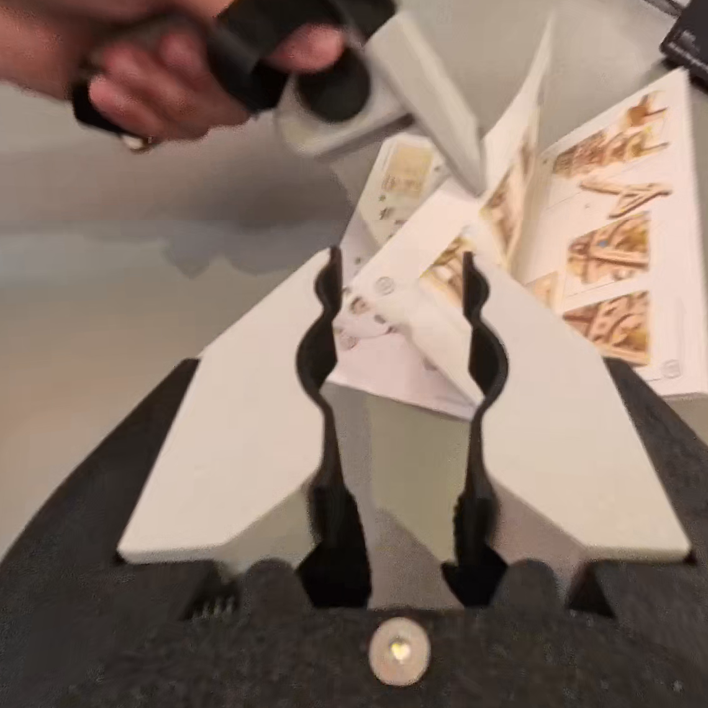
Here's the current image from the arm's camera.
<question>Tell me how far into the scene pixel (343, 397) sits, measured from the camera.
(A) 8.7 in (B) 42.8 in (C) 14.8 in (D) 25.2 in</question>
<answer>A</answer>
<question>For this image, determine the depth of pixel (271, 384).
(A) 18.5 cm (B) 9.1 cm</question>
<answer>B</answer>
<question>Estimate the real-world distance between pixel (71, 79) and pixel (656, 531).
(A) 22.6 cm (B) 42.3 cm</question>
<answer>A</answer>
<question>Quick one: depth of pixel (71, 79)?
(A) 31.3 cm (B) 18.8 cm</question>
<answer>B</answer>
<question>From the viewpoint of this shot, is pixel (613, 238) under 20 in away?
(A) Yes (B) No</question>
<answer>A</answer>
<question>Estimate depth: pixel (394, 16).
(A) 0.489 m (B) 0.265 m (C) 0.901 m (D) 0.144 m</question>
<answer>D</answer>
